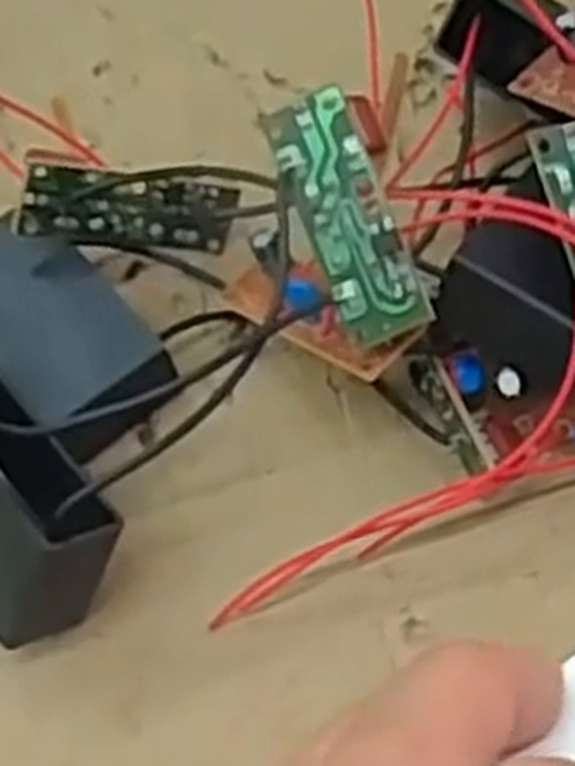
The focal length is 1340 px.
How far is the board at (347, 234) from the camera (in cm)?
23.6
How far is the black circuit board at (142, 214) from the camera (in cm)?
26.7
